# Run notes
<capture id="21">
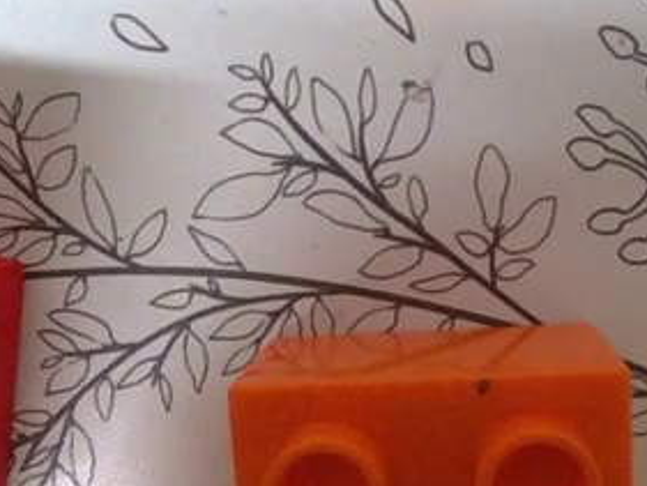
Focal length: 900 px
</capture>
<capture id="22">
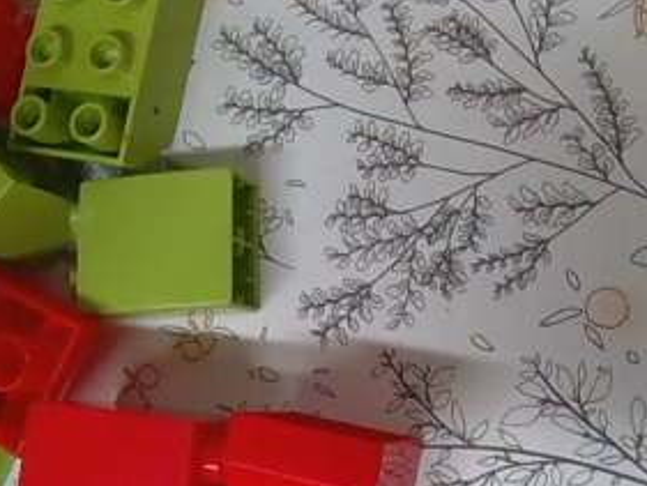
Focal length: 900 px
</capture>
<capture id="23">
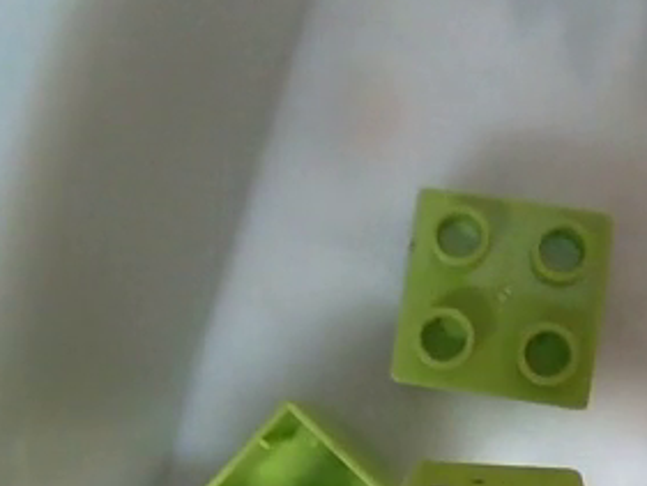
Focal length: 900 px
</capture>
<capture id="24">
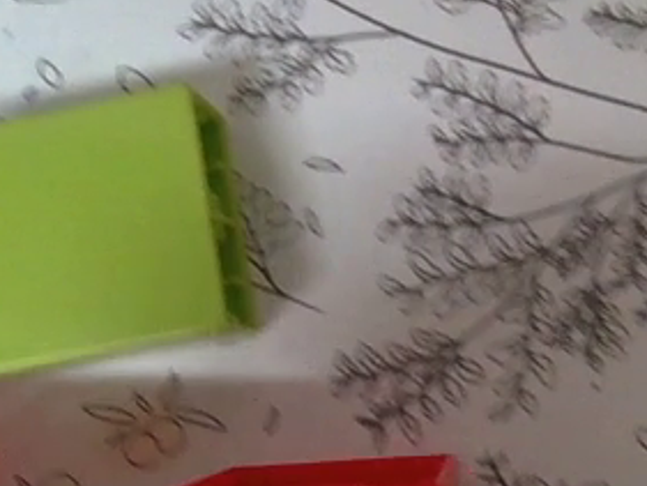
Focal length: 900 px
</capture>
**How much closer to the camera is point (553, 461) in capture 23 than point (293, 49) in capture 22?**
69 millimetres

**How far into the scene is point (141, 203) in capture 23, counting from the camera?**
about 125 millimetres

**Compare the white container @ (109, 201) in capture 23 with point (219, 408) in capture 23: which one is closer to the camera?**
the white container @ (109, 201) in capture 23

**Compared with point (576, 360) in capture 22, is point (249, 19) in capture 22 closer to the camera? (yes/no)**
no

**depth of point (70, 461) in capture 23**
about 126 millimetres

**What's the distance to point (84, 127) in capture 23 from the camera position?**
about 105 millimetres

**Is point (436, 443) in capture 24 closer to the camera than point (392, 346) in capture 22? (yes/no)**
yes

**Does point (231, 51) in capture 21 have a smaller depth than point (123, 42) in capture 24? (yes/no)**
yes

